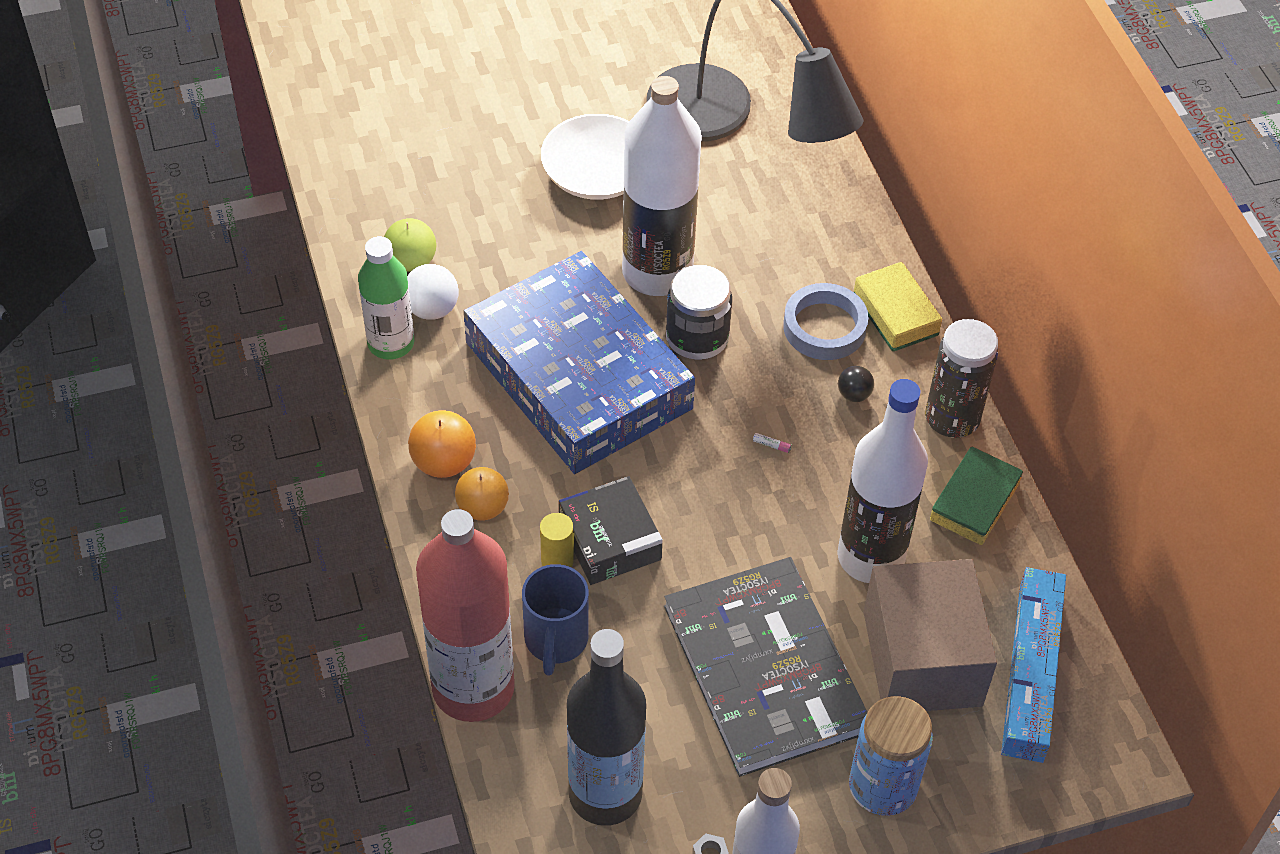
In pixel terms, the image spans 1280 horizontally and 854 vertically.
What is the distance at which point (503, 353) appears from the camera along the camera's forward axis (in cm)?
232.5

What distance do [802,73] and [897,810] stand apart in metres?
0.84

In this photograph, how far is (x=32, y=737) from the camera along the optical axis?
123.23 inches

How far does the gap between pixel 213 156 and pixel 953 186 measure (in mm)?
1767

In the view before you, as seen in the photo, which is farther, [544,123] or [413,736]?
[413,736]

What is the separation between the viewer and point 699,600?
2180 mm

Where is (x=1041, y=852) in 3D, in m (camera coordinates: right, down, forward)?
(0.574, 0.608, 2.876)

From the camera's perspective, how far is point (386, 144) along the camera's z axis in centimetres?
260.4

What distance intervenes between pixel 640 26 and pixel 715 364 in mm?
591

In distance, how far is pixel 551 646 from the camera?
2081mm

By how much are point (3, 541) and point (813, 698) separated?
5.741 feet

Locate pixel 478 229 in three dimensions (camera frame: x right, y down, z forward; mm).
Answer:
(-202, -247, 2520)

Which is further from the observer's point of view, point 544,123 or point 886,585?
point 544,123

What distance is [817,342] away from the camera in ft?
7.85

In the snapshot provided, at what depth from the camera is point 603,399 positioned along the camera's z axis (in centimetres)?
228.8

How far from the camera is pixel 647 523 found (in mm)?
2212

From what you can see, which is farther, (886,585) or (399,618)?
(399,618)

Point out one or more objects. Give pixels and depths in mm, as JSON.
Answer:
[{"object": "bottle", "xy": [660, 190], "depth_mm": 2310}, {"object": "box", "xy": [1034, 665], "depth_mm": 2119}]
